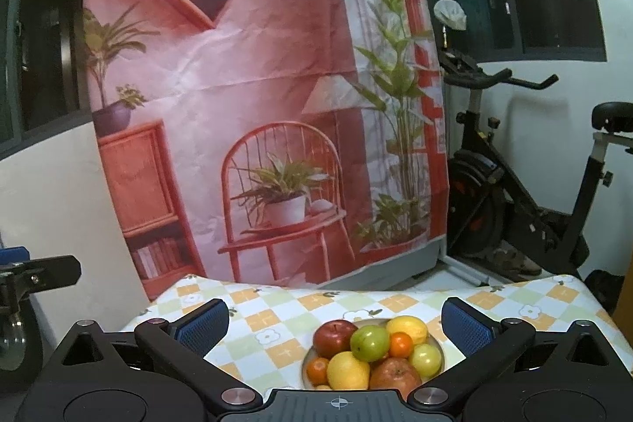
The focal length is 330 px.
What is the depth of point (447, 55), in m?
1.218
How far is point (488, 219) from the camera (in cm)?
132.3
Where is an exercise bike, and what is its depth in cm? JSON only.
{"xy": [493, 208], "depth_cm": 128.1}
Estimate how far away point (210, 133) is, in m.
0.888
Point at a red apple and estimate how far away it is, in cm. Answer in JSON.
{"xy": [332, 337], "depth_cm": 42.8}
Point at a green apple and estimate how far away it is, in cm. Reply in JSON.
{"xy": [368, 341], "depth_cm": 37.8}
